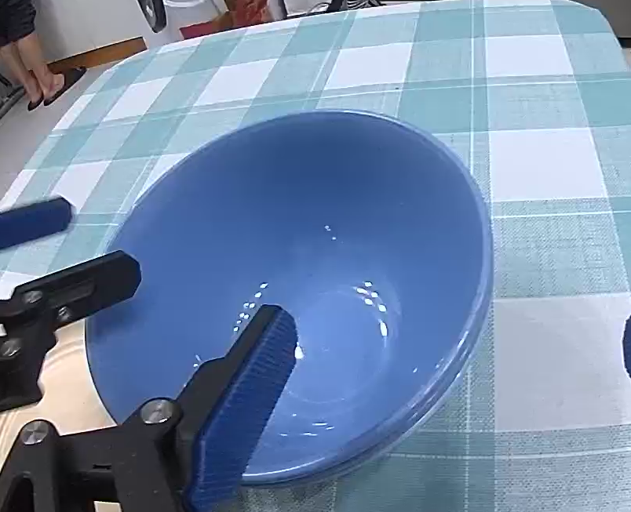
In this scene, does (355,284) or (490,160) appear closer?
(355,284)

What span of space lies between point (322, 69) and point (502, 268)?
29.3cm

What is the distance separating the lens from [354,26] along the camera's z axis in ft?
1.645

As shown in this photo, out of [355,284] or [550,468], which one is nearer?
[550,468]

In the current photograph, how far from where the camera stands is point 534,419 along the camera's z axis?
8.00 inches

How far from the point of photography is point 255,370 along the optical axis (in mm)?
100

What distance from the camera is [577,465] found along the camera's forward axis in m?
0.182

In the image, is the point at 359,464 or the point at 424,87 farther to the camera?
the point at 424,87

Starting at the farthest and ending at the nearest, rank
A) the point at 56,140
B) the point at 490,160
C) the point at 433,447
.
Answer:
the point at 56,140 → the point at 490,160 → the point at 433,447

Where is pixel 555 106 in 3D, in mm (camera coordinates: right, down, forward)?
(183, -116, 326)

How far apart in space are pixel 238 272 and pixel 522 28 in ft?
1.223

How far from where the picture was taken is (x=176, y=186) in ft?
0.777

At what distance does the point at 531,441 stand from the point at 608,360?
58 mm

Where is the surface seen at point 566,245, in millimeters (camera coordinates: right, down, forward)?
(144, -4, 253)

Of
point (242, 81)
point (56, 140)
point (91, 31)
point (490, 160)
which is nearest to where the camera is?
point (490, 160)

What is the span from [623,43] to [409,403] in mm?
1334

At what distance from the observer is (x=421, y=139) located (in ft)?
0.637

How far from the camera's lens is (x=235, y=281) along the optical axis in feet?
0.823

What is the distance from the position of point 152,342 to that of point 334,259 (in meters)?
0.103

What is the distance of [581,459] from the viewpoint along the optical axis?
18.3 centimetres

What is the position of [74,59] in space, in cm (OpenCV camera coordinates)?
(-126.5, -87.0, 203.6)

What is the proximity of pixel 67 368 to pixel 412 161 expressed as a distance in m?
0.274

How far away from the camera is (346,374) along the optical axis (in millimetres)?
228
